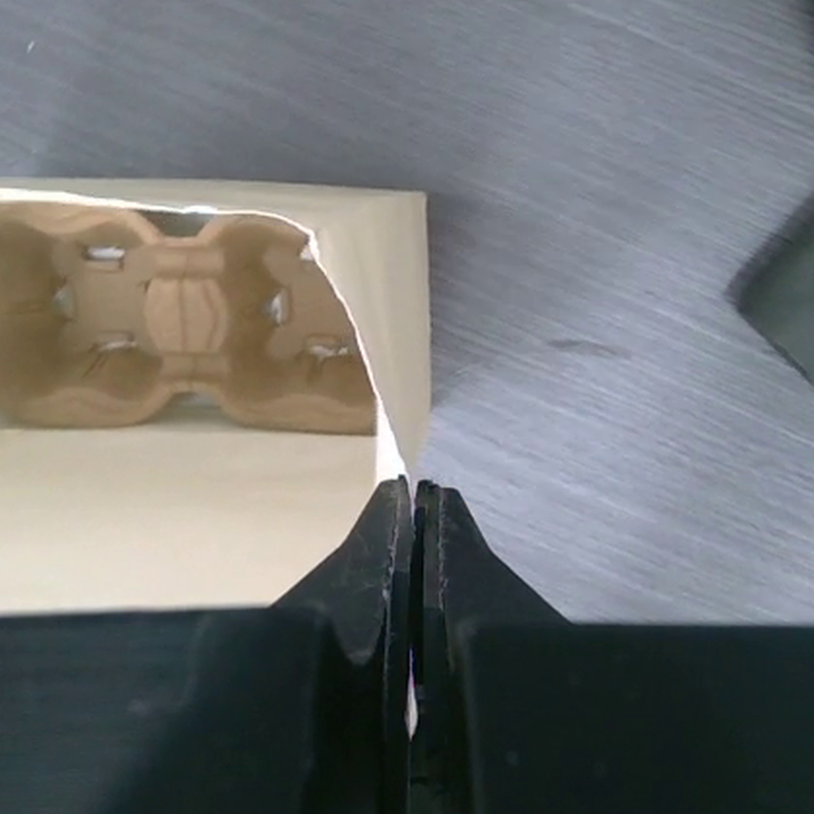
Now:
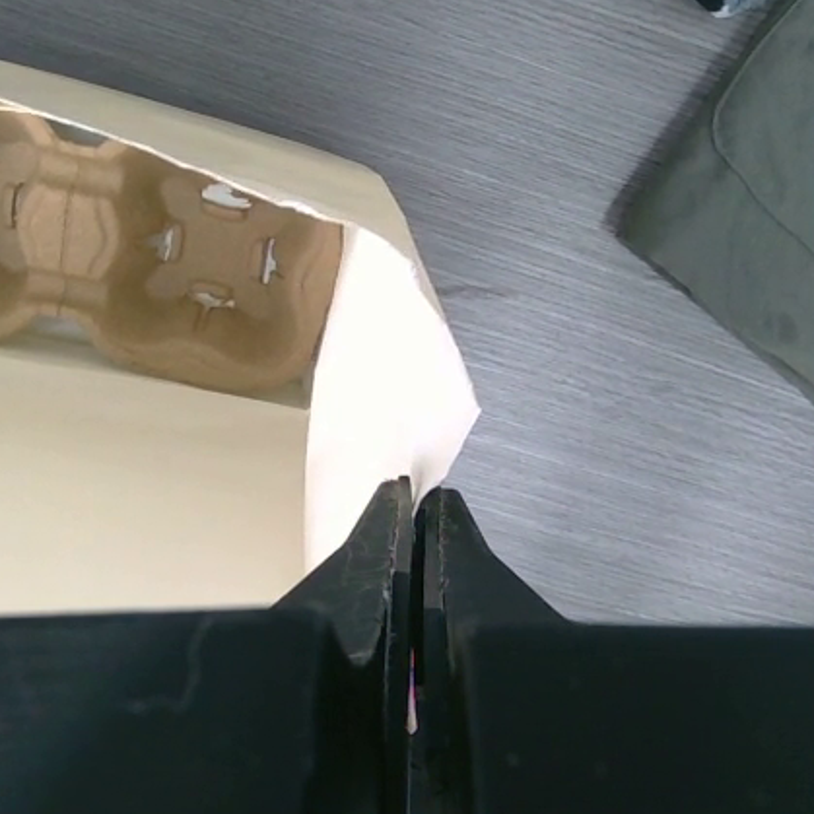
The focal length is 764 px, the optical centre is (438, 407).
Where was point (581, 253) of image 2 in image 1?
[699, 321]
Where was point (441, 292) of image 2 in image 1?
[554, 342]
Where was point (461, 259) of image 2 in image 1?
[578, 314]
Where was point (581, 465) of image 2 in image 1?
[673, 526]
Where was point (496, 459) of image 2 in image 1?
[588, 510]
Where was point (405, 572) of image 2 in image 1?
on the gripper
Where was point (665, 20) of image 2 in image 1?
[813, 100]
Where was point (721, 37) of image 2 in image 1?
out of view
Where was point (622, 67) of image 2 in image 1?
[763, 143]
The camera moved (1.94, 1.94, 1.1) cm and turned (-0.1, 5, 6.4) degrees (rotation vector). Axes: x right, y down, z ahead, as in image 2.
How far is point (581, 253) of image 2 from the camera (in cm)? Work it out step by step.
In image 1: (699, 321)
Lens distortion: small
With the camera's turn undone = (699, 321) rotated by (0.1, -5, -6.4) degrees = (616, 298)
Shift in y = 298 - 253 = 45 px
Pixels from centre = 298 - 407 = -109 px
Depth = (focal length * move down - pixels from centre * move ahead) / shift = (764 * 1.94 - (-109) * 1.1) / 45 = (1482.16 - (-119.9)) / 45 = 1602.06 / 45 = 35.6 cm
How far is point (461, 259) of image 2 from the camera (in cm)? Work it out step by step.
In image 1: (578, 314)
Lens distortion: small
With the camera's turn undone = (578, 314) rotated by (0.1, -5, -6.4) degrees = (499, 303)
Shift in y = 303 - 259 = 44 px
Pixels from centre = 303 - 407 = -104 px
Depth = (focal length * move down - pixels from centre * move ahead) / shift = (764 * 1.94 - (-104) * 1.1) / 44 = (1482.16 - (-114.4)) / 44 = 1596.56 / 44 = 36.3 cm
